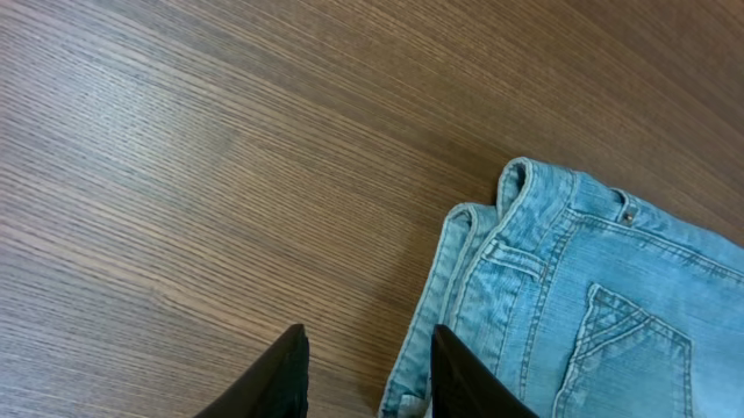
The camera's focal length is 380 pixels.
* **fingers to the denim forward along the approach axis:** 5.0 inches
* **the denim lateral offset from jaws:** right 5.5 inches
